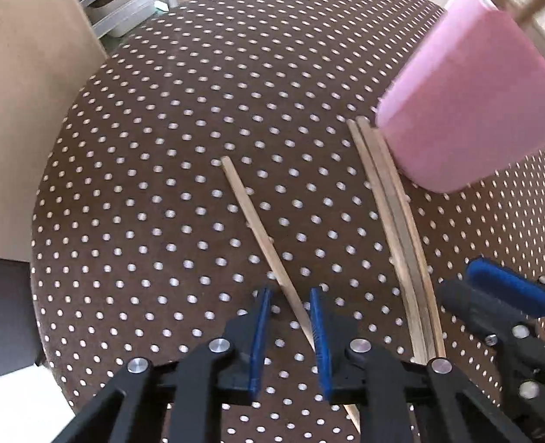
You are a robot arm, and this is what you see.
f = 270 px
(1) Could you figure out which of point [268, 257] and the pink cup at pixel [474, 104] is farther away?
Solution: Point [268, 257]
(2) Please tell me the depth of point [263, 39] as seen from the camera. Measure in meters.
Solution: Approximately 0.157 m
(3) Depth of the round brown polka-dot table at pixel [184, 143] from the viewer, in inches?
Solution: Approximately 5.4 in
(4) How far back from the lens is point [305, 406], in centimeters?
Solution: Approximately 11.4 cm
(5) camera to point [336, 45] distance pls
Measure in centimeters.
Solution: Approximately 16.1 cm
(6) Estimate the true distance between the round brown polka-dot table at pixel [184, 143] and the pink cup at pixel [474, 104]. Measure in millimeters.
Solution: Approximately 138 mm
